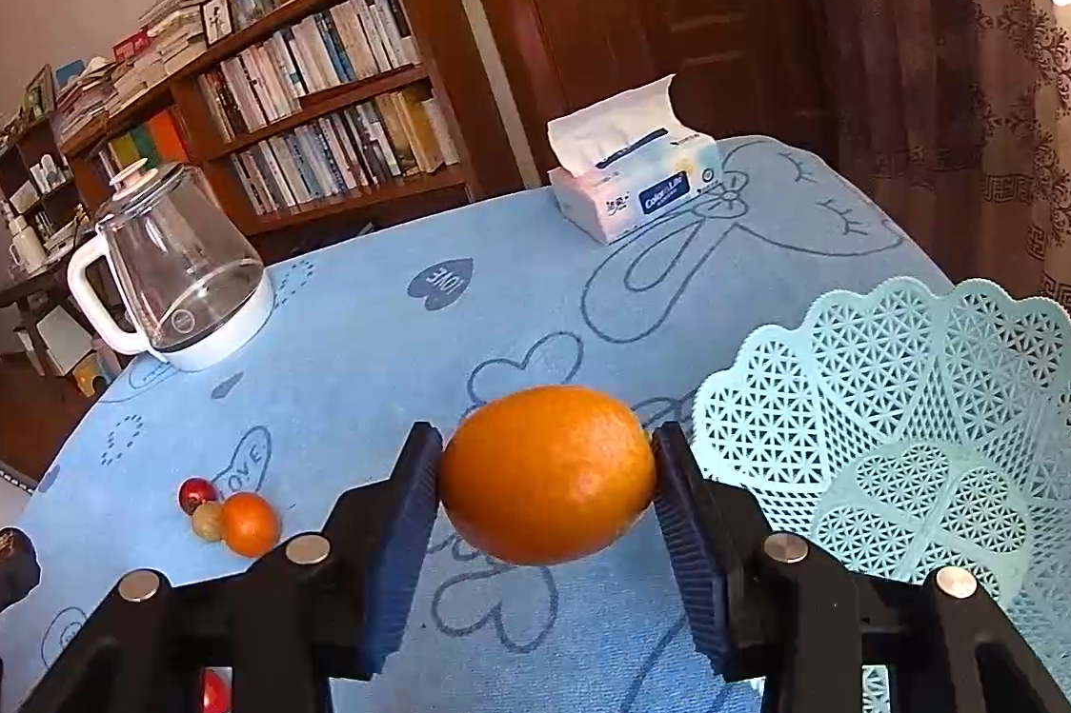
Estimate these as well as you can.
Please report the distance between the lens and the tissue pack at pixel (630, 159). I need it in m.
~0.473m
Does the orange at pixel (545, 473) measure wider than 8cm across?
no
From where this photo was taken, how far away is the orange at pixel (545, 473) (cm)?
~10.3cm
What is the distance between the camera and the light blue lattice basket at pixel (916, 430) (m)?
~0.235m
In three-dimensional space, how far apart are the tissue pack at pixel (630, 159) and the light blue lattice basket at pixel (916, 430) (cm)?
~31.5cm
